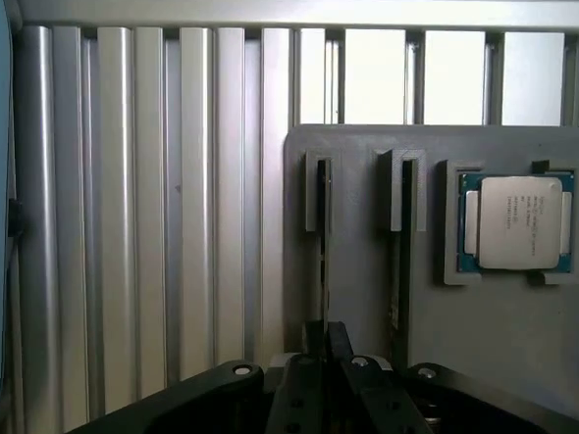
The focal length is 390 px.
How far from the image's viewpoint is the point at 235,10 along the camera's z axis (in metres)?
0.19

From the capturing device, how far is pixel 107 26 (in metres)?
0.19

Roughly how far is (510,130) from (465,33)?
0.175 ft

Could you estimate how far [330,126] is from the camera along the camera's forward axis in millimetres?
186

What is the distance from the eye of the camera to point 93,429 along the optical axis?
0.08 meters

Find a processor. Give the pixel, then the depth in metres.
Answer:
(519, 224), 0.173 metres

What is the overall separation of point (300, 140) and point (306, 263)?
6.0 cm

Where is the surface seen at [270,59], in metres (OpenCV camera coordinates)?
(-0.009, -0.078, 0.192)

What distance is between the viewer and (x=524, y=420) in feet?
0.26

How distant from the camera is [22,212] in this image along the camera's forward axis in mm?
191

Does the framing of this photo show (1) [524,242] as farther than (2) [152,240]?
No

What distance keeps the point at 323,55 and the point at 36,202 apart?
0.16 metres

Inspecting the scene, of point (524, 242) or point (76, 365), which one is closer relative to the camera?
point (524, 242)

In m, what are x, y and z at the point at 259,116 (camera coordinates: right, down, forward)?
(-0.015, -0.050, 0.194)

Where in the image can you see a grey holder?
[488, 329]

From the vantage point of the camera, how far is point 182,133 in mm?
193

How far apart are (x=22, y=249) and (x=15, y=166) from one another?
0.04 metres

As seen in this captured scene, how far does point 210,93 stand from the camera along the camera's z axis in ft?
0.63
